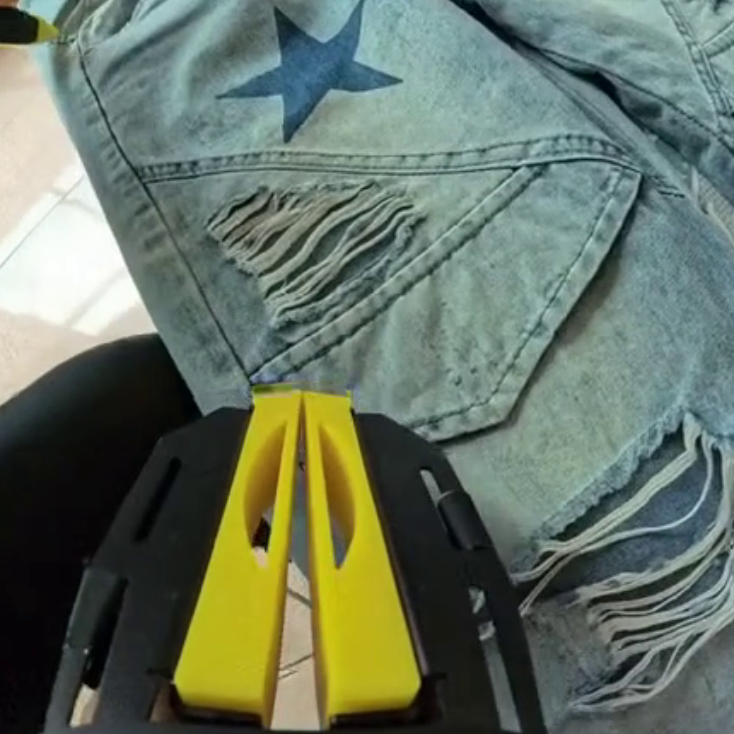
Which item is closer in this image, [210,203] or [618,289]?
[618,289]

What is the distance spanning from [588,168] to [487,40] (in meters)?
0.084

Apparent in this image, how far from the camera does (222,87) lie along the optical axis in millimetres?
262

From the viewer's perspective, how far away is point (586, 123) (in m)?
0.189

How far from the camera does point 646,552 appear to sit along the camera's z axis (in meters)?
0.170

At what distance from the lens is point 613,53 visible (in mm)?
197

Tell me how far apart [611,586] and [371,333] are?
147 mm

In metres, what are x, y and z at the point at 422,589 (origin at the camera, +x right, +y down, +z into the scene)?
(0.010, 0.035, 0.071)

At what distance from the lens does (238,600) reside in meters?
0.065

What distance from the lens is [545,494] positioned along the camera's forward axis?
18.3 centimetres

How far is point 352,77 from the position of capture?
24.7 cm

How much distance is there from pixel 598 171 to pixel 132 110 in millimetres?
278

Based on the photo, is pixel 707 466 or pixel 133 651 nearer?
pixel 133 651

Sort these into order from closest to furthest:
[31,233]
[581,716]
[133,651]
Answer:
[133,651] → [581,716] → [31,233]

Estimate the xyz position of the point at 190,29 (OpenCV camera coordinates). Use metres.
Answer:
(-0.111, -0.232, 0.267)

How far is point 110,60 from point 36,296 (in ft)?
2.759

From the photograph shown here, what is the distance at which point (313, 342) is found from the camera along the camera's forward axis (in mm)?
212

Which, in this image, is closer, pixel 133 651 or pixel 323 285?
pixel 133 651

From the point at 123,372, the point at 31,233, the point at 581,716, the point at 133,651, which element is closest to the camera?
the point at 133,651

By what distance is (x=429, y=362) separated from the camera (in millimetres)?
204

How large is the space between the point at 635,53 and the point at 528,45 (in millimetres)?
58

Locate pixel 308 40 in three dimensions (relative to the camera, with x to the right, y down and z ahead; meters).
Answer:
(-0.030, -0.205, 0.262)

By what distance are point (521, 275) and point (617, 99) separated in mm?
117
